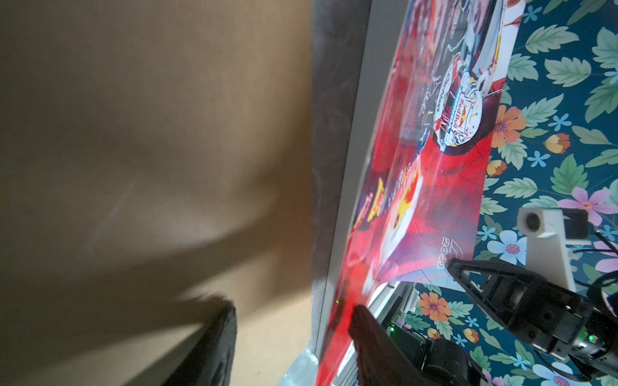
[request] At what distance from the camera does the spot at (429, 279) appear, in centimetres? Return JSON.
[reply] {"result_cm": 26.2}
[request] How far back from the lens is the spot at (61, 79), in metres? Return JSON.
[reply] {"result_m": 0.042}
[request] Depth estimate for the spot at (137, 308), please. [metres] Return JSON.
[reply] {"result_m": 0.066}
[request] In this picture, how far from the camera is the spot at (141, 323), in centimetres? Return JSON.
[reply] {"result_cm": 6.8}
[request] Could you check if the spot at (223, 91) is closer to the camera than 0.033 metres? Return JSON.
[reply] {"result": false}
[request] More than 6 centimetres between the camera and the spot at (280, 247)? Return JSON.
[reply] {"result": true}
